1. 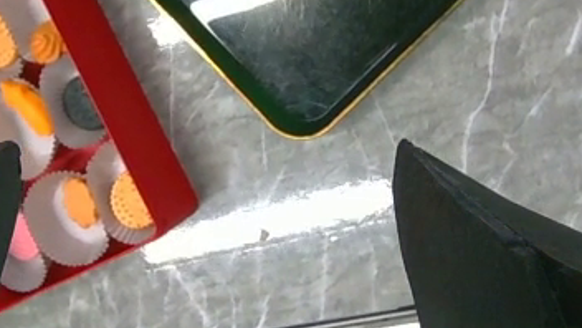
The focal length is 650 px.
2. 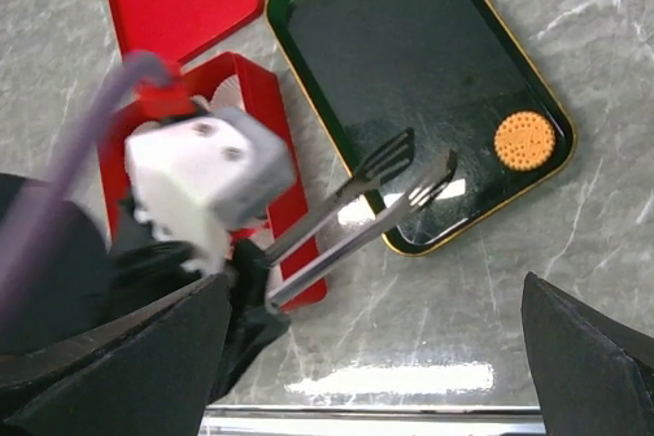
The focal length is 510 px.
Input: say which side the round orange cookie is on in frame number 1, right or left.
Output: left
